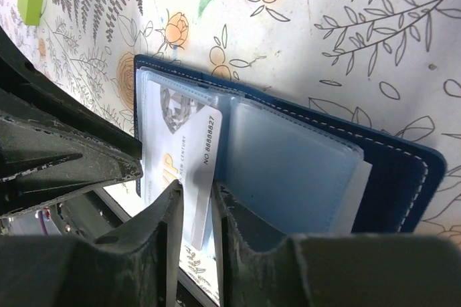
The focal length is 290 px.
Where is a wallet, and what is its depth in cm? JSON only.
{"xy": [324, 174], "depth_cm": 10.2}
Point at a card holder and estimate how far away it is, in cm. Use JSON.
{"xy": [409, 164], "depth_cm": 9.0}
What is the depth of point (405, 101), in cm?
8.9
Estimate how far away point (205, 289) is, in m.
0.19
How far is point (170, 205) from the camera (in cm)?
10.4
